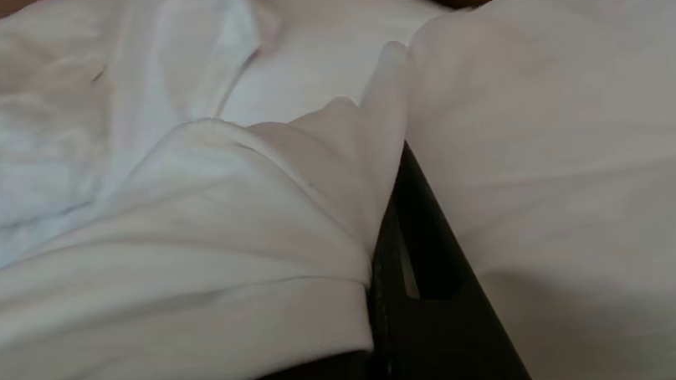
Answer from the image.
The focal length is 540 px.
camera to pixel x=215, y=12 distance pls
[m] 0.707 m
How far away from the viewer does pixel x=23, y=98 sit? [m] 0.982 m
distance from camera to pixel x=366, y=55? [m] 0.694 m
